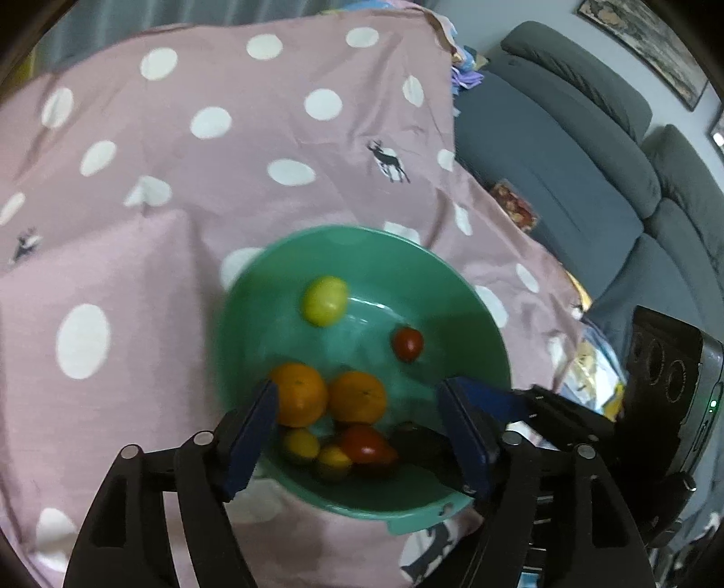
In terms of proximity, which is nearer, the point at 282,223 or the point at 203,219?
the point at 203,219

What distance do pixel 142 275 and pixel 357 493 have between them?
253 mm

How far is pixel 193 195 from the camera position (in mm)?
272

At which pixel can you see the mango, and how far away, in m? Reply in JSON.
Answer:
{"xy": [325, 301], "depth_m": 0.224}

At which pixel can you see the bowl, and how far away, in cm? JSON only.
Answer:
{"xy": [480, 317], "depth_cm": 21.9}

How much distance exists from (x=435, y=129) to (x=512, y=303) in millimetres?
402

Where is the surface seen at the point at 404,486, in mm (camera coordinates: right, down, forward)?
(30, 120, 159)

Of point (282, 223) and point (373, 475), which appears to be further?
point (282, 223)

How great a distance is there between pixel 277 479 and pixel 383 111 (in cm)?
56.4

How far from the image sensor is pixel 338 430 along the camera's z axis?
0.19 m

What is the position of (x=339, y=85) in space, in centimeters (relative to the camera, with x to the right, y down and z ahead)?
(-3.9, -41.9, 39.6)

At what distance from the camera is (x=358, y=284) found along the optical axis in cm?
25.3

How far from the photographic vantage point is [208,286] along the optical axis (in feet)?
0.68

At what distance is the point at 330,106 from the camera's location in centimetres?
40.8

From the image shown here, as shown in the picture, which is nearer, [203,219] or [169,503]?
[169,503]

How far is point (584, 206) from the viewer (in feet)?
1.60

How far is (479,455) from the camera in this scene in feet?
0.23

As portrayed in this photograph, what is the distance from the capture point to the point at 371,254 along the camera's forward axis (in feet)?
0.77

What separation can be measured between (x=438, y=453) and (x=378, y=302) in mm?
176
